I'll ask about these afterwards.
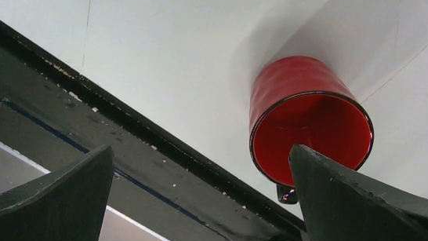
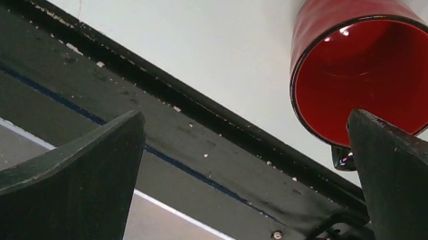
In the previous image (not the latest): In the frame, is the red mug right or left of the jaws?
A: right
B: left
A
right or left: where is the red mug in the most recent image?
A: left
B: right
B
